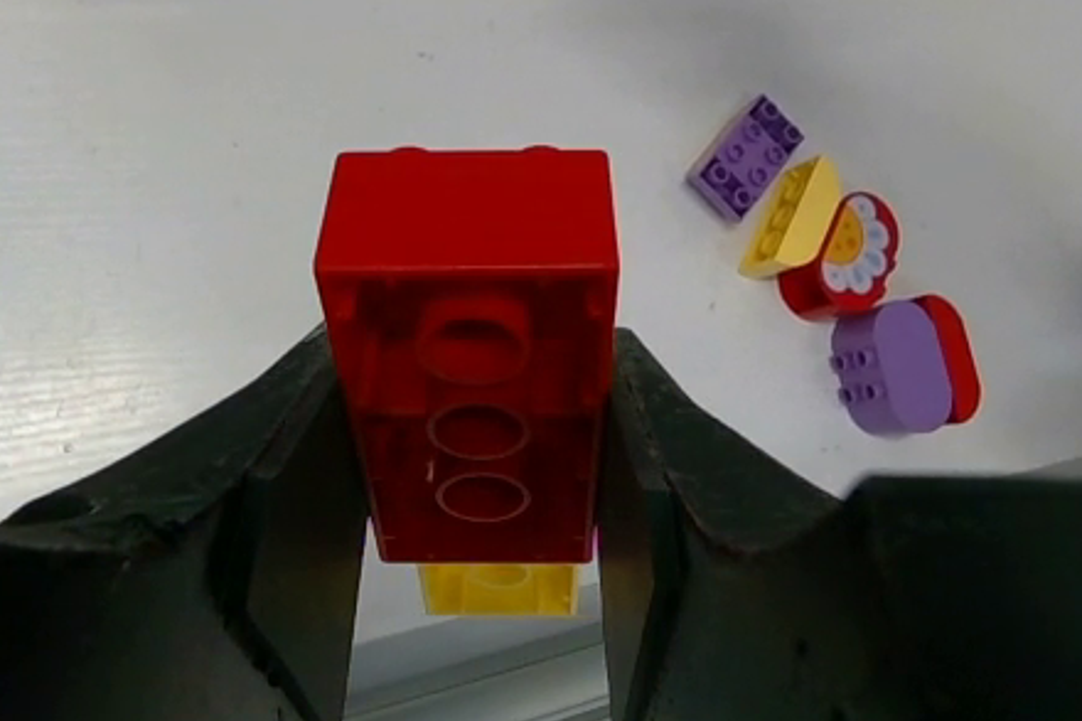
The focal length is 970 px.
The purple brick at 756,146 would fall on which page of a book spread, left or right, if the image is printed as-is?
Answer: right
If I flick the purple brick at 756,146 sideways toward whichever left-or-right border of the image is farthest, does it go right or left?
Answer: left
